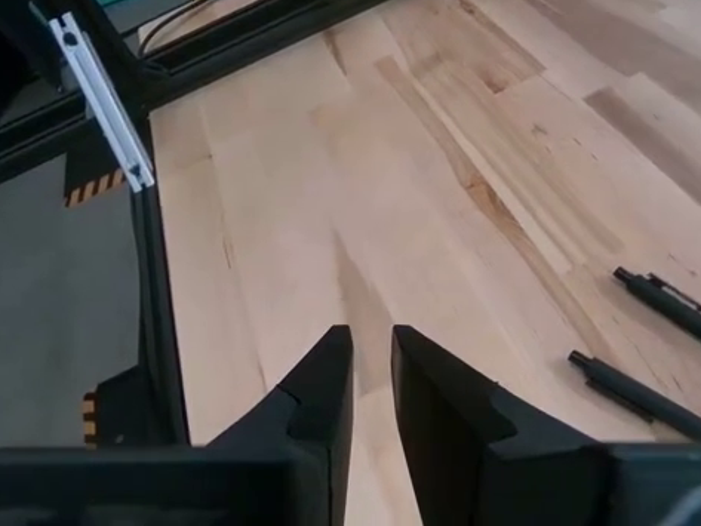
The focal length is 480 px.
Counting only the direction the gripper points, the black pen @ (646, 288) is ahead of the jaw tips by 0.12m.
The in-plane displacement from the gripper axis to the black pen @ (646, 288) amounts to 0.15m right and 0.04m down.
